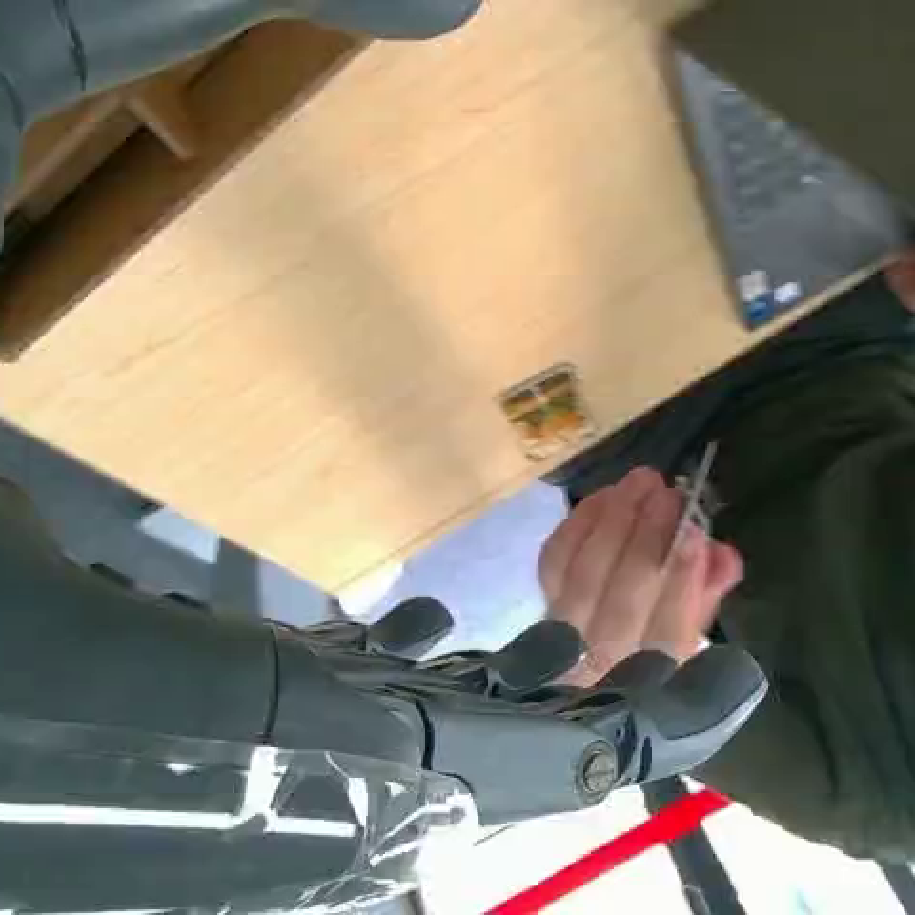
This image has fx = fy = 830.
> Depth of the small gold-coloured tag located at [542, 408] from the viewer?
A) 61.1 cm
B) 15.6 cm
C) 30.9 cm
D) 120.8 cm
A
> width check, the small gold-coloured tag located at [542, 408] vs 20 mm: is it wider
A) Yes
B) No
A
